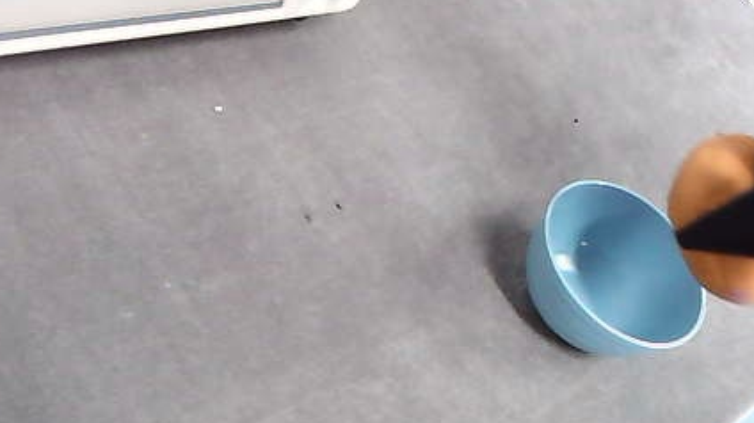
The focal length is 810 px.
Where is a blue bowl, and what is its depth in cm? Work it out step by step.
Location: (612, 283)
Endpoints: (564, 187), (646, 351)
Size in pixels = √((646 - 564)² + (351 - 187)²) = 183 px
Real size ≈ 11.3 cm
Distance from the camera = focal length × real size / size in pixels = 810 × 11.3 / 183 = 50.0 cm
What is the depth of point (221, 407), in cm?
40.4
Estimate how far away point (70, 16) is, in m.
0.420
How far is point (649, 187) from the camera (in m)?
0.629
